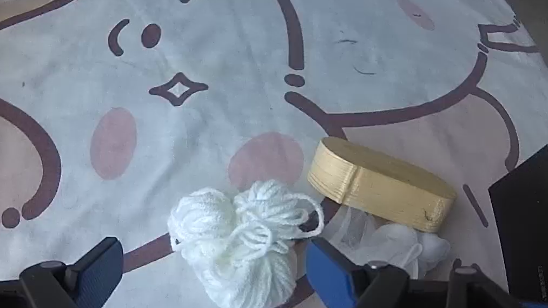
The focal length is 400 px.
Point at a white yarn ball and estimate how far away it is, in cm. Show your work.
Pixel: (236, 243)
Opposite edges: (173, 209), (296, 267)
Size in pixels = sqrt((296 - 173)**2 + (267 - 209)**2) = 136 px
Physical size ~ 6.7 cm
Depth = focal length * physical size / size in pixels = 400 * 6.7 / 136 = 19.7 cm
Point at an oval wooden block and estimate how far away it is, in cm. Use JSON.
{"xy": [368, 180], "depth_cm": 20.3}
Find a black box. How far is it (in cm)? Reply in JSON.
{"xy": [530, 207], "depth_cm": 20.8}
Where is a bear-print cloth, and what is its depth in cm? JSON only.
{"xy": [73, 70], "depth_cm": 26.6}
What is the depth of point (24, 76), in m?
0.26
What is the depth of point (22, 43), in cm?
27.5
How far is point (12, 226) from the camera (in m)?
0.21
